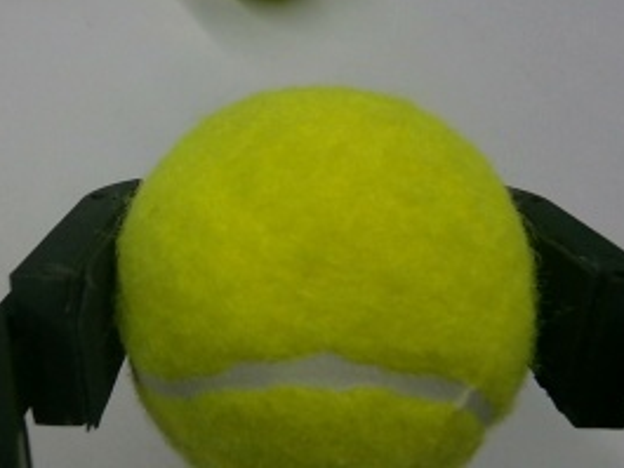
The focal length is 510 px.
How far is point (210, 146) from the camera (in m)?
0.073
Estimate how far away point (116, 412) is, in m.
0.162
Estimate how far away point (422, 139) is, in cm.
7.2
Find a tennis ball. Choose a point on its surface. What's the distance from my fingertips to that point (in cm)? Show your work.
Where the fingertips would meet: at (308, 215), depth ≈ 11.2 cm
Tennis ball: at (326, 309), depth ≈ 6.1 cm
Ahead = object depth - fingertip depth = 6.1 - 11.2 = -5.1 cm
Right of the fingertips ≈ -0.2 cm
Down from the fingertips ≈ 0.8 cm
Straight-line distance = √(ahead² + right² + down²) = √((-5.1)² + (-0.2)² + 0.8²) = 5.2 cm
